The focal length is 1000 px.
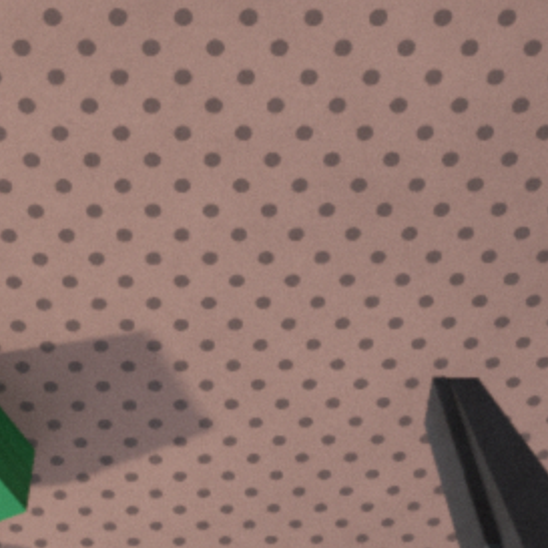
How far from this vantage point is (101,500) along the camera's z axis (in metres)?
0.30

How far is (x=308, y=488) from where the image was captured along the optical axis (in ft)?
1.00

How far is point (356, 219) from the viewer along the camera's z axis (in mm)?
249

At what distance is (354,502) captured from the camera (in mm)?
310
